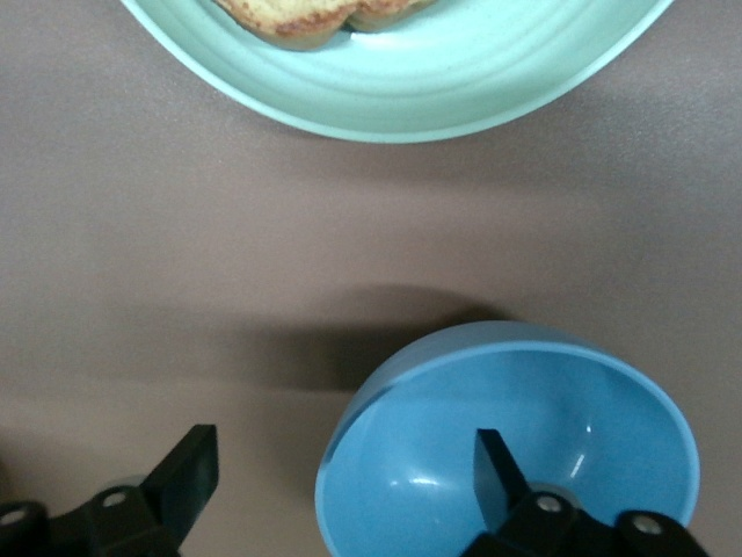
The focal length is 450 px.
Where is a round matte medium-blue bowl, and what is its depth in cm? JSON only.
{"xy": [588, 428], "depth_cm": 19.8}
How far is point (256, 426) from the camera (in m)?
0.218
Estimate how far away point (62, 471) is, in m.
0.231
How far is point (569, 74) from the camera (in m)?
0.135
